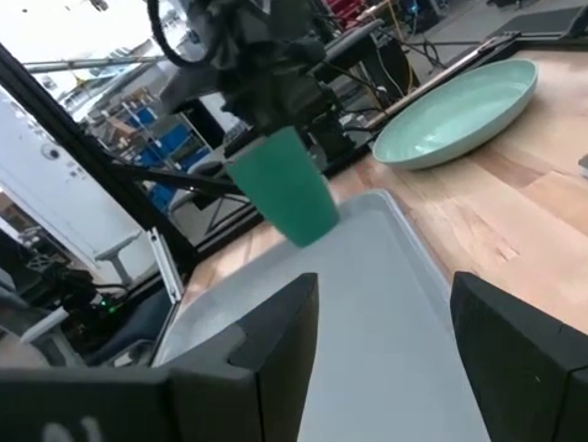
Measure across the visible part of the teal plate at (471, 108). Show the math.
Actual span: about 24.5 cm
Opposite edges: (377, 160), (537, 74)
Span in the image = sqrt((537 - 377)^2 + (160 - 74)^2) = 182 px
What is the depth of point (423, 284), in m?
0.361
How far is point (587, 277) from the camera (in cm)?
27.3
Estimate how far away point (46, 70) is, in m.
4.032
